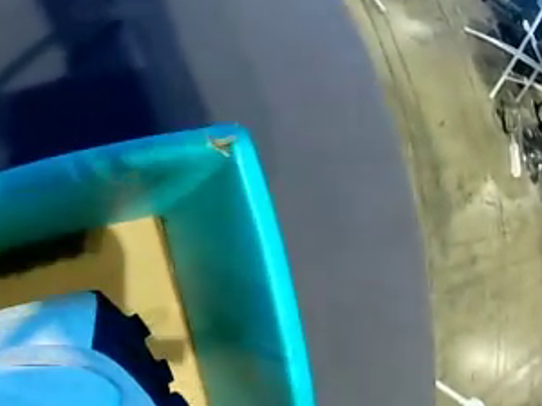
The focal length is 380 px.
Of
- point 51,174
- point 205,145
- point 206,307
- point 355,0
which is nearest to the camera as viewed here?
point 51,174

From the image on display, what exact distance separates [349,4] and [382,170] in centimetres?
147.1

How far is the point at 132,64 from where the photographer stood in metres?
0.25

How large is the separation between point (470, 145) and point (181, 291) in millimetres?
1895

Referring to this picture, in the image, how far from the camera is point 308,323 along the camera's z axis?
0.28m

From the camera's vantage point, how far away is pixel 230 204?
5.34 inches

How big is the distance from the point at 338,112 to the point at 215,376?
236 mm

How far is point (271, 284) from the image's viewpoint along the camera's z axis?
4.77 inches

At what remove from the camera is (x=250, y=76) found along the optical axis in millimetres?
293

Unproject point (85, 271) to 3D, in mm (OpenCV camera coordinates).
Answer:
(-114, 40, 214)

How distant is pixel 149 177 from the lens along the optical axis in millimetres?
130

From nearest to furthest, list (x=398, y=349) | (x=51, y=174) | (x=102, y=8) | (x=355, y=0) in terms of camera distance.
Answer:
(x=51, y=174) → (x=102, y=8) → (x=398, y=349) → (x=355, y=0)

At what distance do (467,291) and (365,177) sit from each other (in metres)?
1.58

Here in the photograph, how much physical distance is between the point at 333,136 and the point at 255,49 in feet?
0.31

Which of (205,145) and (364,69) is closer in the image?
(205,145)

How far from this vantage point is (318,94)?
12.62 inches

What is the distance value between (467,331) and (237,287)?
180.7 cm

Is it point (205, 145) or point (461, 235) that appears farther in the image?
point (461, 235)

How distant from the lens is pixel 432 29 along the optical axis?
1.78m

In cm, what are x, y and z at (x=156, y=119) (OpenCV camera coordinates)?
(-7.6, -6.0, 25.4)

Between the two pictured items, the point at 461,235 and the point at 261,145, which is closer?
the point at 261,145

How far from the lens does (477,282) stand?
5.414 ft

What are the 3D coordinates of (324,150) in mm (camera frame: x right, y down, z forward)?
(45, -44, 312)
